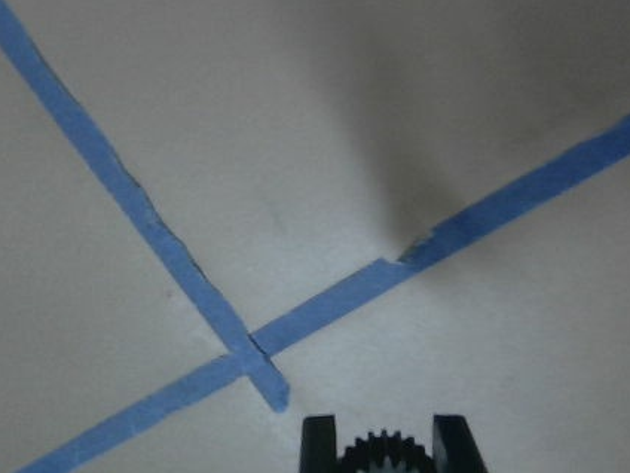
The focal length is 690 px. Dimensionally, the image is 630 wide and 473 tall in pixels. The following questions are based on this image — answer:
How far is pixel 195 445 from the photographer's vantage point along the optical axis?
21.6 centimetres

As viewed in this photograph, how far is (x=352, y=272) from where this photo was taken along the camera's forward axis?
0.188 meters

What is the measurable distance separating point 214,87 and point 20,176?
0.064 metres

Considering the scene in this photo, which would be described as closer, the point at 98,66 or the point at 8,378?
the point at 98,66

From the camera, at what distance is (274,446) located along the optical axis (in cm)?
21.2

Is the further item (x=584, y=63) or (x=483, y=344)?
(x=483, y=344)

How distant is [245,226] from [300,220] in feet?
0.051

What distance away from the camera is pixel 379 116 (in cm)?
17.3

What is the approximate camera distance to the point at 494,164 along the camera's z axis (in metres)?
0.172

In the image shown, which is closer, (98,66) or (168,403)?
(98,66)

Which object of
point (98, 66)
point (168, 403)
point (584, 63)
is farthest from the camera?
point (168, 403)

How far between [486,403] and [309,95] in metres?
0.099

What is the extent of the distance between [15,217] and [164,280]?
47 mm

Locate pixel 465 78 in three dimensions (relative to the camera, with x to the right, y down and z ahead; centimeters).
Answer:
(3.7, -3.9, 16.6)

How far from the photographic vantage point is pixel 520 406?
0.193 m

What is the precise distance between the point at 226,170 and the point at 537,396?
10.6cm

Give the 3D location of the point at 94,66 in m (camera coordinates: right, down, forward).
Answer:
(-0.058, -0.045, 0.182)

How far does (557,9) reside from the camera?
15.8cm

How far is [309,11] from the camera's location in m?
0.167

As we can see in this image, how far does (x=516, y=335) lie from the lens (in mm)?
186

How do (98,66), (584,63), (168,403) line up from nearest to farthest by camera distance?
(584,63)
(98,66)
(168,403)

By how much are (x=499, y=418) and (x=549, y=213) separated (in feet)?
0.203

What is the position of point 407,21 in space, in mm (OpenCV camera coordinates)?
(23, -52, 164)
